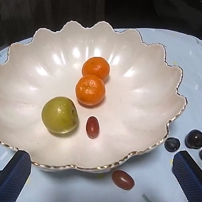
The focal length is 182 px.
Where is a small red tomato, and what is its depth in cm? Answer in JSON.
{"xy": [93, 127], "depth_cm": 23.7}
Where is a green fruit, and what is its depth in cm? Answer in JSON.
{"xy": [59, 115], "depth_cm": 21.6}
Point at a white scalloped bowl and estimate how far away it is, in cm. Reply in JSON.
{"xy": [142, 84], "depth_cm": 29.9}
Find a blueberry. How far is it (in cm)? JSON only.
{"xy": [172, 144], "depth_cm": 23.2}
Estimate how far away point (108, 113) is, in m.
0.270
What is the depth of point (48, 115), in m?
0.216
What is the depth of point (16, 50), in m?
0.280
